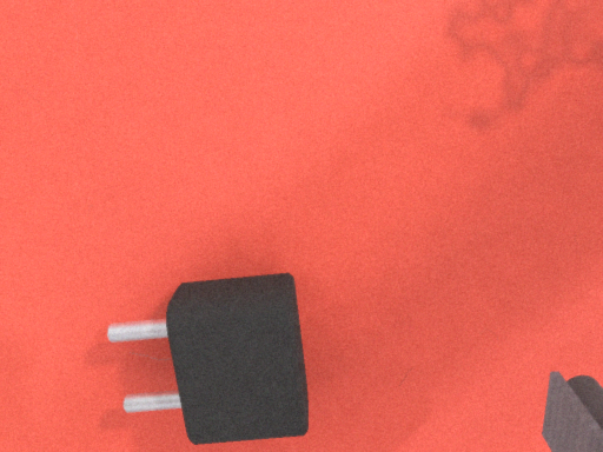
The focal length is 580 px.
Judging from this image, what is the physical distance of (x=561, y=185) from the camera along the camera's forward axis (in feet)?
0.440

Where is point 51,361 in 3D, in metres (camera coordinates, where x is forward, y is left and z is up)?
(0.149, 0.064, -0.035)

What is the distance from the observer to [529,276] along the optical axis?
0.461ft

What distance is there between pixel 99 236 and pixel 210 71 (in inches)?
1.87

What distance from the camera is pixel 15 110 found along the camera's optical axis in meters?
0.131

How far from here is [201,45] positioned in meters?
0.126

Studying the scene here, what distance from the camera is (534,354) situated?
147 millimetres

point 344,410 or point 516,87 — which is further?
point 344,410

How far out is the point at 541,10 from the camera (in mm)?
123

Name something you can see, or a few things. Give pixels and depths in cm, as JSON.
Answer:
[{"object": "charger", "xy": [230, 359], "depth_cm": 12.6}]

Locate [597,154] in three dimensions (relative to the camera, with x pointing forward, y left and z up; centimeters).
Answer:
(13.2, -6.7, 1.6)

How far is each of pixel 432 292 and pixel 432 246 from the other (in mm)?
12

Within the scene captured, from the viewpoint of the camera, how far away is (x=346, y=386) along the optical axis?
15.0 cm

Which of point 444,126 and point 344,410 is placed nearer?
point 444,126

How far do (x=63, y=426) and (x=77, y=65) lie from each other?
0.308ft

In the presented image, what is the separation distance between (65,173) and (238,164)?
40 mm

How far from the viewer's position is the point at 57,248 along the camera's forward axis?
140 mm
